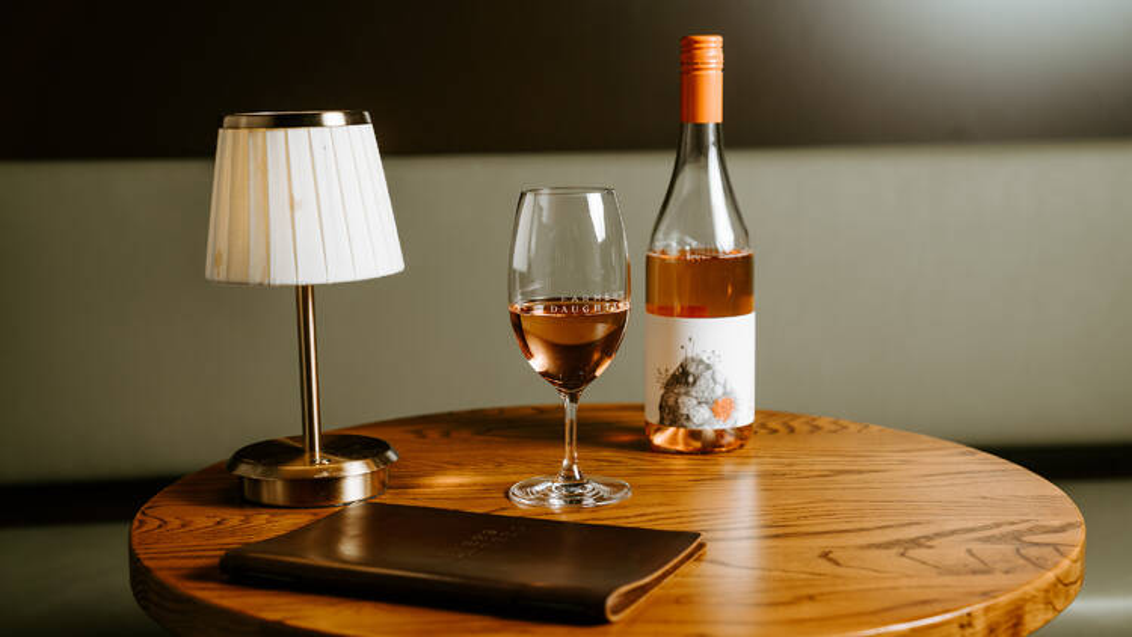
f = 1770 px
Test: the wine bottle at (699, 283) width greater than 0.03 m? Write 1 for yes and 0 for no.

1

Determine the length of the wine glass. I need it in m.

0.201

How far away from the viewer does the table lamp sit, in m?

1.134

size check: the table lamp or the wine bottle at (699, 283), which wins?

wine bottle

How broad is the wine glass, in m?

0.075

